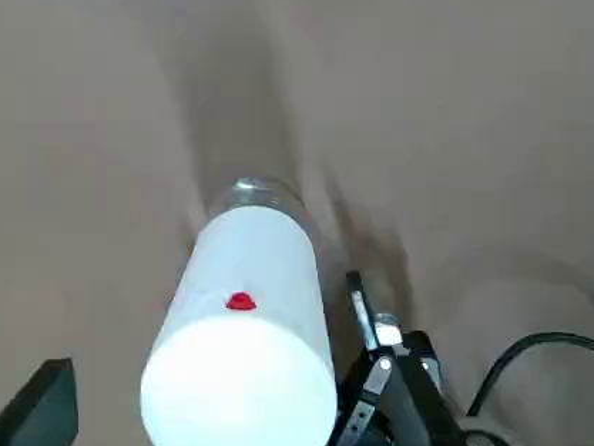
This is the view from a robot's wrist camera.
Please report the distance between the lens and the white lid near (240, 335). (in cm) A rough figure will do.
Approx. 15 centimeters

What would it take, sideways and vertically, for the arm to point at the white lid near (240, 335) in cm? A rough figure will do.
Right: 0 centimeters and up: 1 centimeter

